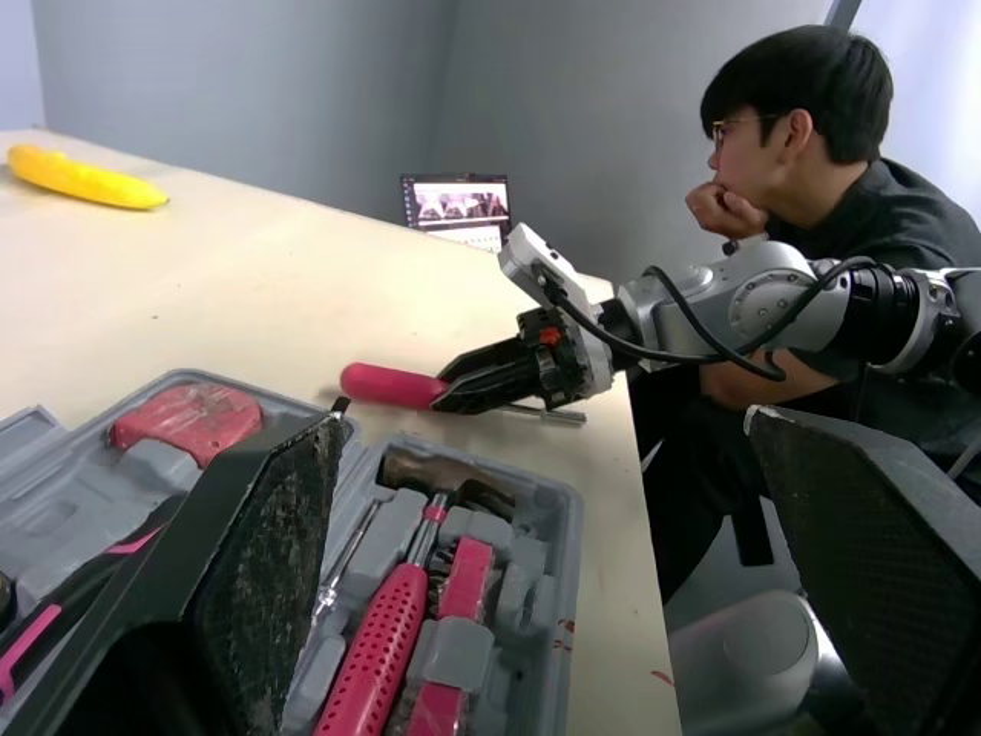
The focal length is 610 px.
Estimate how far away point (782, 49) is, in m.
0.824
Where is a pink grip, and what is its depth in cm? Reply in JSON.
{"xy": [370, 678], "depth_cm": 20.7}
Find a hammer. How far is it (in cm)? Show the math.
Position in the image: (406, 468)
Opposite edges: (383, 461), (514, 500)
Size in pixels = √((514 − 383)² + (500 − 461)²) = 137 px
Real size ≈ 7.1 cm
Depth = focal length × real size ÷ size in pixels = 610 × 7.1 ÷ 137 = 31.6 cm
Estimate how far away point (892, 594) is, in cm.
6.8
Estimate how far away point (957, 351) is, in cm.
32.9
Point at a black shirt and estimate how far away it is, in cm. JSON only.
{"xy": [894, 218], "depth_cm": 79.5}
